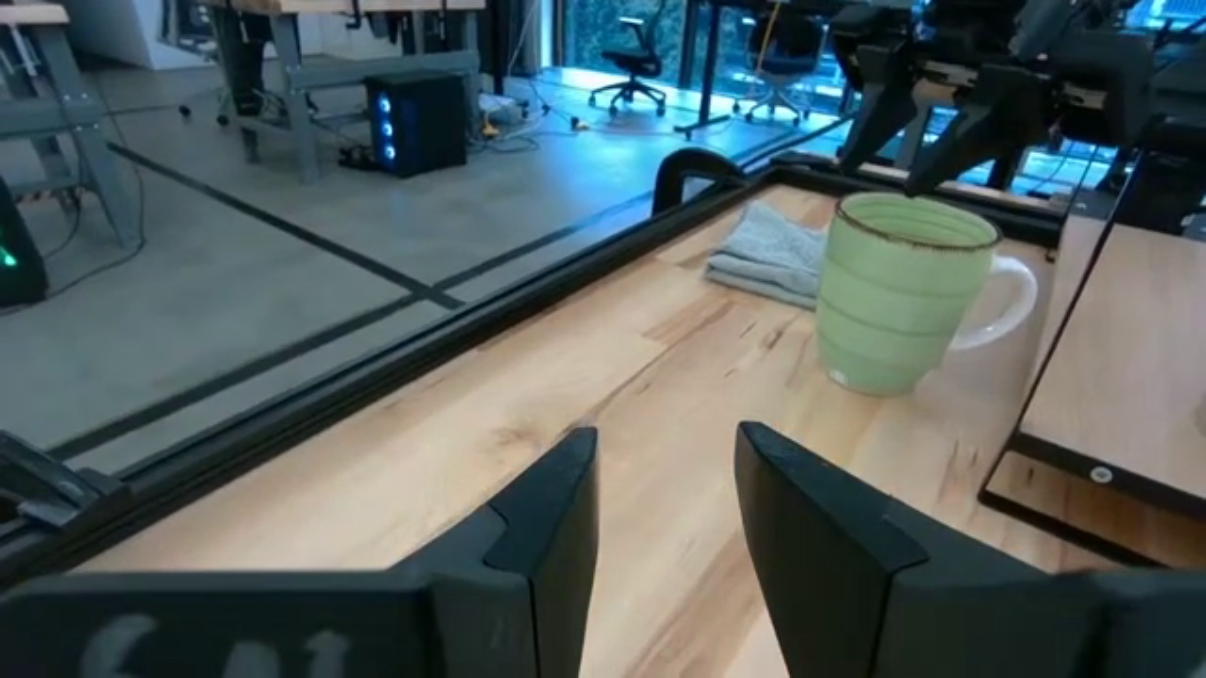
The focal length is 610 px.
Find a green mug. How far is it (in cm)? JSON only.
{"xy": [911, 257], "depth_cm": 31.0}
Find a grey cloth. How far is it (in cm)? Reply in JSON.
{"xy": [764, 262], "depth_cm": 49.1}
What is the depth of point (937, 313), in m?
0.324
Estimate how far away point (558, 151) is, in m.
4.011
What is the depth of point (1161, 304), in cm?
40.1
